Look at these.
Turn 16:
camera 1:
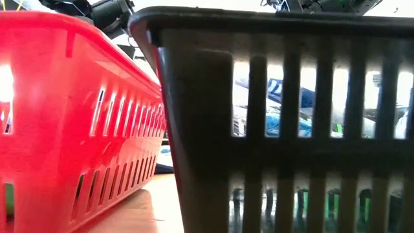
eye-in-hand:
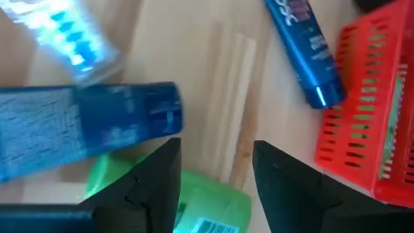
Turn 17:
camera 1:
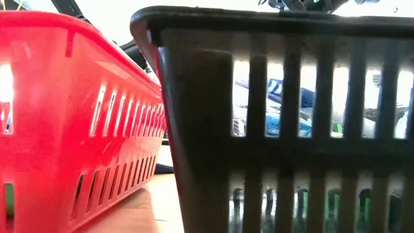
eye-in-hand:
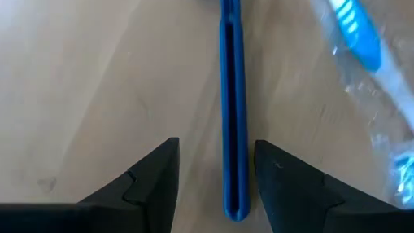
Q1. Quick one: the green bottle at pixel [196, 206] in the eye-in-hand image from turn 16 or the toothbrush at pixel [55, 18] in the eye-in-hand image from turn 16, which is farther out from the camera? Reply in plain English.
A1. That would be the green bottle.

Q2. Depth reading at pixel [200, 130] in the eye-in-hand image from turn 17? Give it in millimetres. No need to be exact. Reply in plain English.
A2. 117 mm from the camera.

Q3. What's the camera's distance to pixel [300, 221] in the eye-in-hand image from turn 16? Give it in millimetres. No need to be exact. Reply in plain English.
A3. The depth is 71 mm.

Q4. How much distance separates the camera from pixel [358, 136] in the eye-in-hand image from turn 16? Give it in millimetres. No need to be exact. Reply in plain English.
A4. I'd estimate 197 mm.

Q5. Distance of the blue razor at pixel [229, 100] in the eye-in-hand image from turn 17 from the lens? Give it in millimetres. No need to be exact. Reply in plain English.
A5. That's 113 mm.

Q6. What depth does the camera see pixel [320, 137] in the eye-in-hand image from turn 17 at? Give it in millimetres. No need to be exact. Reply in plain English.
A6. I'd estimate 115 mm.

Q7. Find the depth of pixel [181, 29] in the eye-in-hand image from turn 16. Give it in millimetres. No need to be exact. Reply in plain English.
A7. It's about 160 mm away.

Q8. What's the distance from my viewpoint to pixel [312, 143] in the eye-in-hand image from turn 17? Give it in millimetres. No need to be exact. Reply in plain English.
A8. The depth is 114 mm.

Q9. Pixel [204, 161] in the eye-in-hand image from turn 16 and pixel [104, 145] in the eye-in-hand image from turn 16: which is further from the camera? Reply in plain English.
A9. The more distant is pixel [204, 161] in the eye-in-hand image from turn 16.

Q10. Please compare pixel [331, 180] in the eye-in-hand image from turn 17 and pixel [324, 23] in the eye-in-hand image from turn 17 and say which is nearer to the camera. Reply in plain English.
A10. It's pixel [331, 180] in the eye-in-hand image from turn 17.

